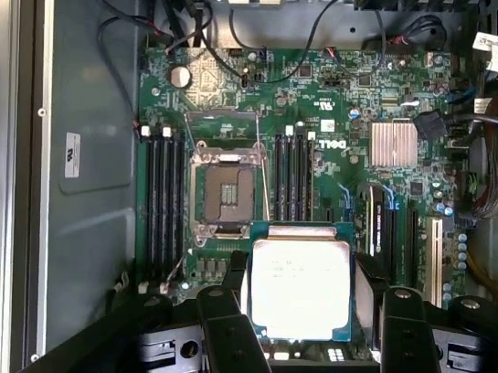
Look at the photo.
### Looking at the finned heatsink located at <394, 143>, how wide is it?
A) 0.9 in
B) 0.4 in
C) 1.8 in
C)

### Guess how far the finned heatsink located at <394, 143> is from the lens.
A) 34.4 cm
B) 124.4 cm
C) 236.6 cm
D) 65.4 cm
A)

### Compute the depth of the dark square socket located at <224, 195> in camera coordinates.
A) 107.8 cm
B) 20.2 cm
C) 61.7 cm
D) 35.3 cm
D)

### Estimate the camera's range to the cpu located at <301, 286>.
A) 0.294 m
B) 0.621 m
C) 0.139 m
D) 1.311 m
C)

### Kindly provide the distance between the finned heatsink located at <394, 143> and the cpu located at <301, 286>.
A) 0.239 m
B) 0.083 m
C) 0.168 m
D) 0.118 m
A)

